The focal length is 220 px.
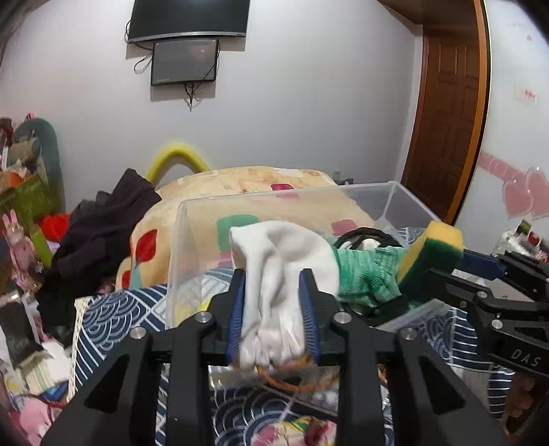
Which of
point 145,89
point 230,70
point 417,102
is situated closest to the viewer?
point 145,89

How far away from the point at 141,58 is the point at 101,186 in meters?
0.879

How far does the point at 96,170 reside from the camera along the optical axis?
1.093 meters

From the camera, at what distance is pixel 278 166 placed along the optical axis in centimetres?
160.7

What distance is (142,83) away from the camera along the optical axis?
0.957m

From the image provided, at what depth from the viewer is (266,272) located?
110 mm

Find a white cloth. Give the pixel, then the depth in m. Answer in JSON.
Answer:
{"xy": [282, 254], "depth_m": 0.129}

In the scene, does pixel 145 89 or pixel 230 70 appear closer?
pixel 145 89

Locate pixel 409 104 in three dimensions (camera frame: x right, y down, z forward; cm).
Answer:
(136.8, -120.4, 169.8)

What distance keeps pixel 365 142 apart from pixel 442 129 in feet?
2.616

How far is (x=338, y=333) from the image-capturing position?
0.071m

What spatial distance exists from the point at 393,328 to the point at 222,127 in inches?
56.72

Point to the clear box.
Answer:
[189,218]

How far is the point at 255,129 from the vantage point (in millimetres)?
1398

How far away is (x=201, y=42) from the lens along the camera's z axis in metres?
0.900

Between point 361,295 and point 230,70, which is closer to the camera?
point 361,295

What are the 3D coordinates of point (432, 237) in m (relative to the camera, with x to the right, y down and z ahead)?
(0.108, 0.010, 0.123)

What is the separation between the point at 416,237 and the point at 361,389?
227mm

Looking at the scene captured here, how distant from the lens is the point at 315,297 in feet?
0.303
